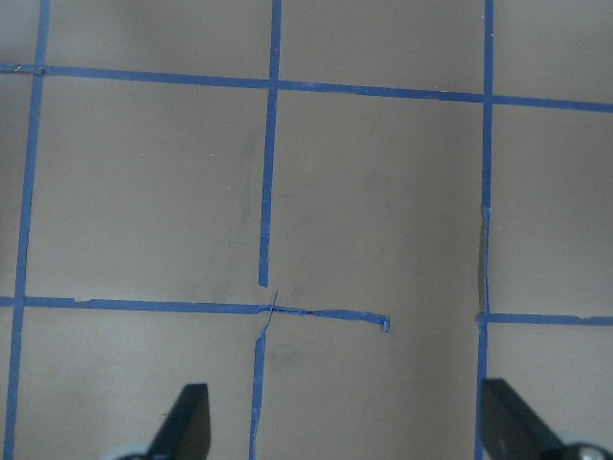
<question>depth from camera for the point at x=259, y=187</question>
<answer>It's 18.2 inches away.</answer>
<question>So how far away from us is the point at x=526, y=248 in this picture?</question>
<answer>It's 18.9 inches away.</answer>
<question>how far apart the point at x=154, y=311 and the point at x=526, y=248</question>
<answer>Roughly 15.6 inches in a straight line.</answer>
